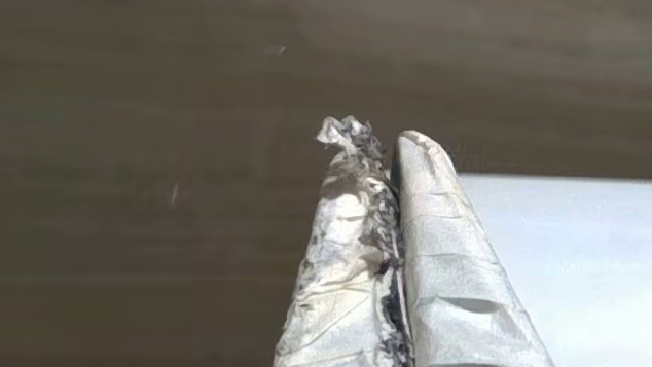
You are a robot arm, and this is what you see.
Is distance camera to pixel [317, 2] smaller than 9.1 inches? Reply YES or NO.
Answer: NO
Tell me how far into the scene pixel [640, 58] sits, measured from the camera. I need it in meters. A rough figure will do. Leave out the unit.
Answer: 0.48
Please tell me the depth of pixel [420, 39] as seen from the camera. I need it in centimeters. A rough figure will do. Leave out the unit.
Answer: 45
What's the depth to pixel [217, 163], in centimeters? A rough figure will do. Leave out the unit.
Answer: 47
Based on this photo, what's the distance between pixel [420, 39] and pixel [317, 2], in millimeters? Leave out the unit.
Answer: 75
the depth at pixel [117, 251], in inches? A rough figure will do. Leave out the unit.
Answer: 20
